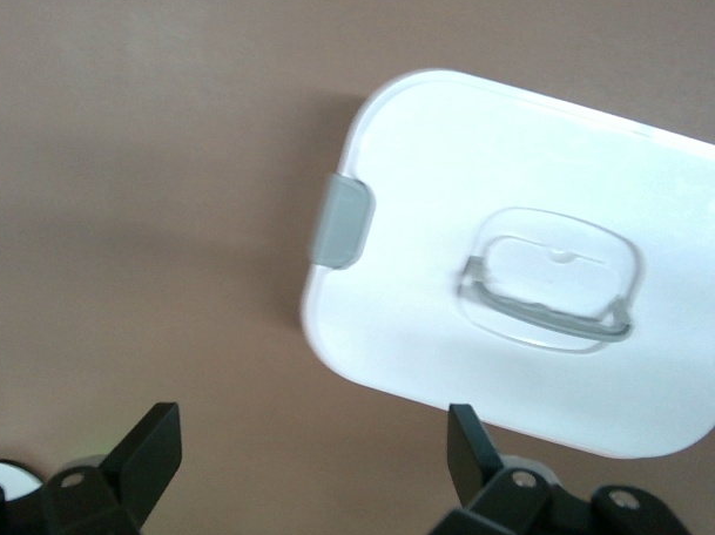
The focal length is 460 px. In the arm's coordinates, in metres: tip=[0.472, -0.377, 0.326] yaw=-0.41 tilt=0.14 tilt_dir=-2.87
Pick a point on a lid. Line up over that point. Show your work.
Lid: at (515, 238)
Going straight down, the gripper lands at: (355, 299)
Offset right in the image ~ 0.117 m
Offset up in the image ~ 0.043 m
Image right, in the arm's axes = (cos(yaw), sin(yaw)) = (cos(-0.41), sin(-0.41)) = (0.917, -0.399)
Image up, in the arm's axes = (-sin(yaw), cos(yaw)) = (0.399, 0.917)
Move = offset right * image right + offset up * image up = 0.117 * (0.917, -0.399) + 0.043 * (0.399, 0.917) = (0.124, -0.007) m
Target = tip + move = (0.472, -0.377) + (0.124, -0.007) = (0.596, -0.384) m
Length of the move = sqrt(0.124**2 + (-0.007)**2) = 0.124 m
Lined up already (within 0.02 m)? 0.124 >= 0.02, so no
